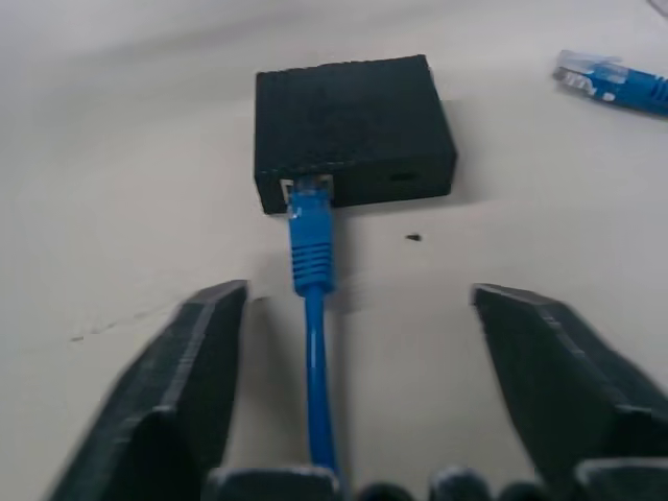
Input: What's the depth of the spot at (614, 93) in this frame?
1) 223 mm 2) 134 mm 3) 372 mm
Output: 2)
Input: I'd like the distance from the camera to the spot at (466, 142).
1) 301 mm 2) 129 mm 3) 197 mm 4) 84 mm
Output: 2)
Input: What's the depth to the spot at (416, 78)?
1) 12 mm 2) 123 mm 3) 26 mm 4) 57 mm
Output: 2)
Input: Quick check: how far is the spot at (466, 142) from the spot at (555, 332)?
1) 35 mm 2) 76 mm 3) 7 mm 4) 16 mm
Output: 2)
